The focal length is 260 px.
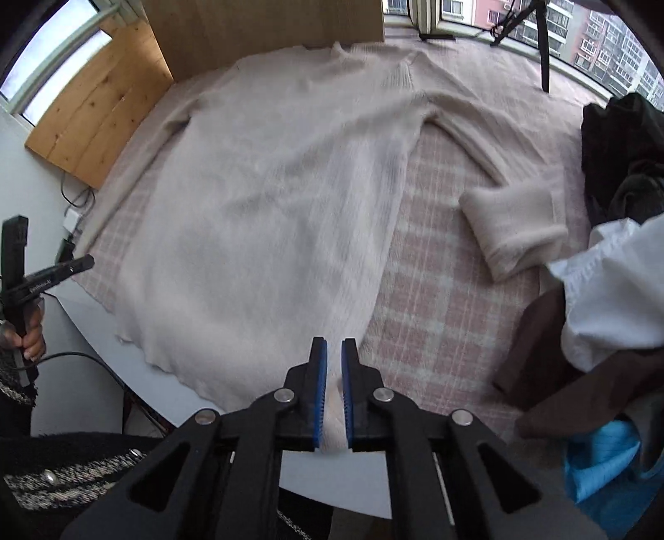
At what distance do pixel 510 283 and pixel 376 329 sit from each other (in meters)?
0.134

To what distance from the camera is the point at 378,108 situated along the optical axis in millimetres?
264

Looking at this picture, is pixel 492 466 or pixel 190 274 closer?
pixel 492 466

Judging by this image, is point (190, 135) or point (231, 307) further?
point (190, 135)

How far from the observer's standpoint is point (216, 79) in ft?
1.266

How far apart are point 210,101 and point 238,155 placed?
0.205 metres

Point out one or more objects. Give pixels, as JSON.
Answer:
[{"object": "cream knit sweater", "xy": [266, 217]}]

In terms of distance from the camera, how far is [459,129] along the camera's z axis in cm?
23.5

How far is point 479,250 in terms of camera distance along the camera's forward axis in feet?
0.681

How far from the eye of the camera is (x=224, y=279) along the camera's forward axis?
241mm

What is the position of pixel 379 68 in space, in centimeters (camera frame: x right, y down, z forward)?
(6.9, -29.7, 29.0)

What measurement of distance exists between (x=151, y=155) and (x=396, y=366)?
524 mm

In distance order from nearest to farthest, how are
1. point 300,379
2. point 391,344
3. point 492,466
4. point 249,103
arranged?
point 492,466 < point 300,379 < point 391,344 < point 249,103

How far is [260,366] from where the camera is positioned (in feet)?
0.689

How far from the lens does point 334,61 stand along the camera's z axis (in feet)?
1.033

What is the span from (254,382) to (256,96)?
389 mm

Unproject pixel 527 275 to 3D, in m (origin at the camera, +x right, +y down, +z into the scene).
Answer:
(0.185, 0.003, 0.193)

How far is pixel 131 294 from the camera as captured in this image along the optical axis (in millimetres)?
261
